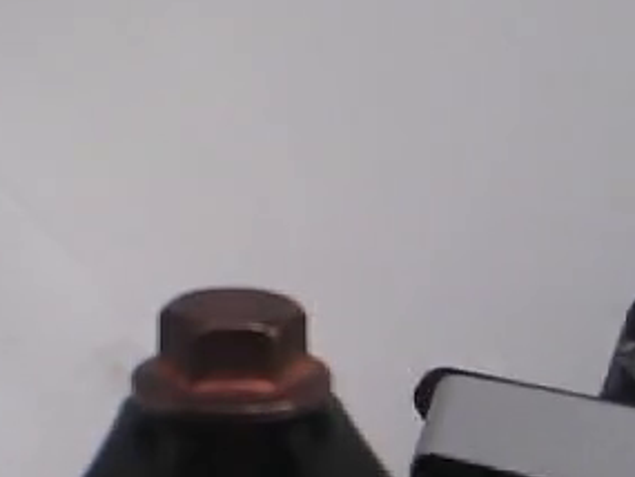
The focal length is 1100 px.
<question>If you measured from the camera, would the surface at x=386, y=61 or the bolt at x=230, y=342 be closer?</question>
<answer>That's the bolt at x=230, y=342.</answer>
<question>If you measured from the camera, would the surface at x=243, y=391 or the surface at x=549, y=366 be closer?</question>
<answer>That's the surface at x=243, y=391.</answer>
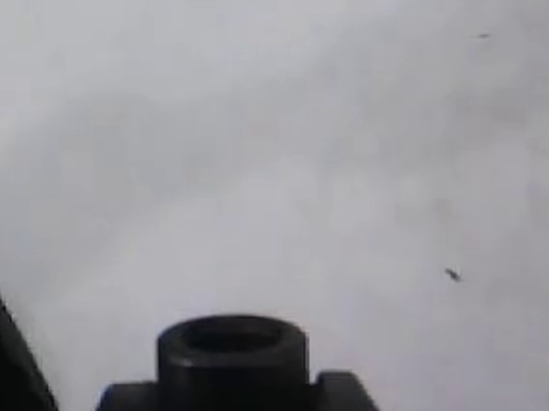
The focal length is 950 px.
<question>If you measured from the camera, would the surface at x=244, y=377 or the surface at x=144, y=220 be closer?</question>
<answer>That's the surface at x=244, y=377.</answer>
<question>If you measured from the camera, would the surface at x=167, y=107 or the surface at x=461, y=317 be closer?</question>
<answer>That's the surface at x=461, y=317.</answer>
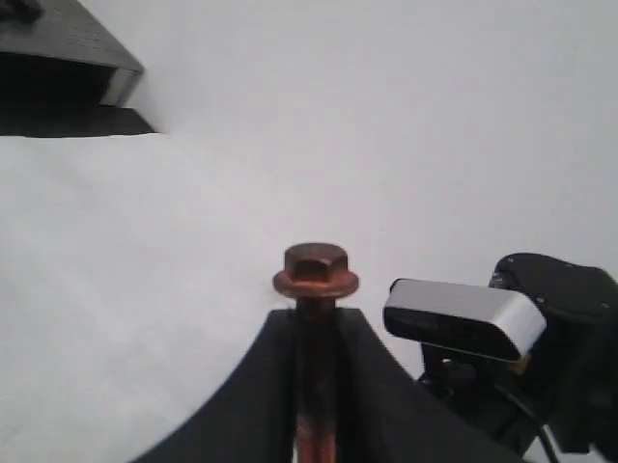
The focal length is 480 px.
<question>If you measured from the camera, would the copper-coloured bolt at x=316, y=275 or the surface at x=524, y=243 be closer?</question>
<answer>That's the copper-coloured bolt at x=316, y=275.</answer>
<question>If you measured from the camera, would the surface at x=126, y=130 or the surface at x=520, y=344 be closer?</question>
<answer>That's the surface at x=520, y=344.</answer>
